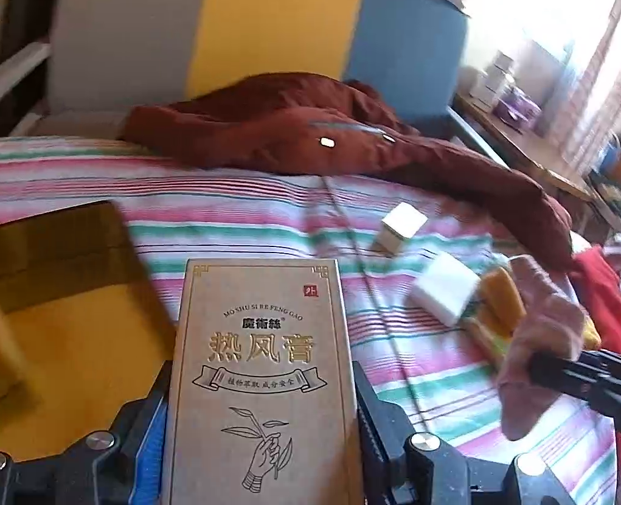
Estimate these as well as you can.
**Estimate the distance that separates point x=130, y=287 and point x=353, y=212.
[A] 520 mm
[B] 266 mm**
B

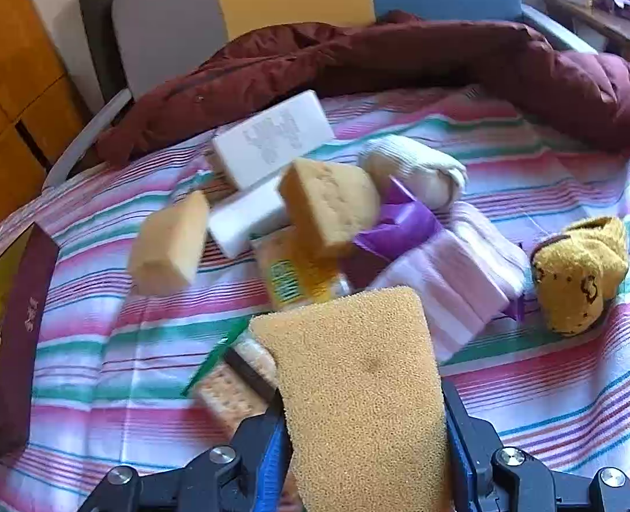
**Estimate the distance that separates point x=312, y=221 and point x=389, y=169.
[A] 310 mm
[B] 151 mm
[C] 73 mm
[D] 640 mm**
C

